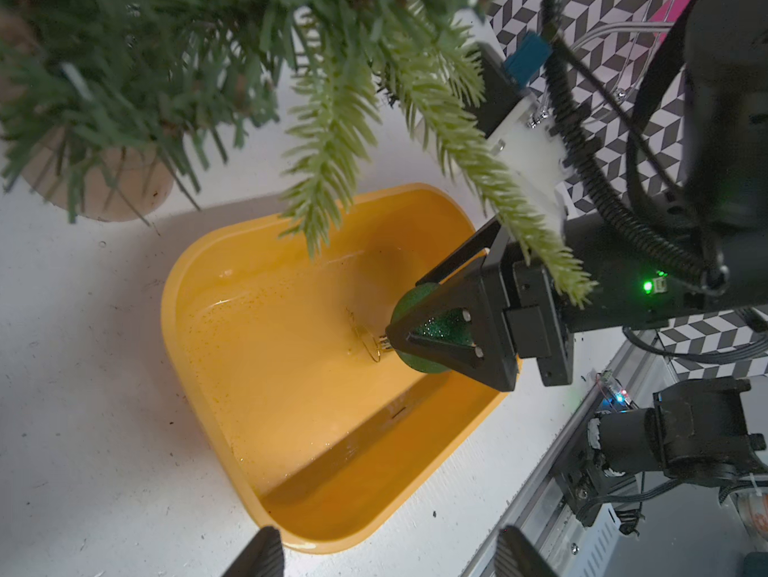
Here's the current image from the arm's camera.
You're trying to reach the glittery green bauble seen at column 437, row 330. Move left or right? right
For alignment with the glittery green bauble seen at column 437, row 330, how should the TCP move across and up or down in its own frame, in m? right by 0.045 m, down by 0.020 m
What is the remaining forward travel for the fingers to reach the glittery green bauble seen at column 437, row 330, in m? about 0.133 m
